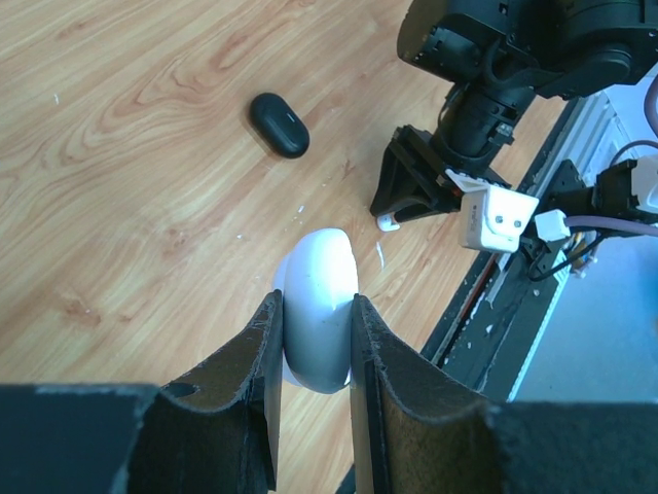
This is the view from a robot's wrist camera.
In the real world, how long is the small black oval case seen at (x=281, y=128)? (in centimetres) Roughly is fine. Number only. 7
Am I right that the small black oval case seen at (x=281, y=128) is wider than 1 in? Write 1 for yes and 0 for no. 1
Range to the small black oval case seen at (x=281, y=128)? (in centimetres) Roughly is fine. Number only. 41
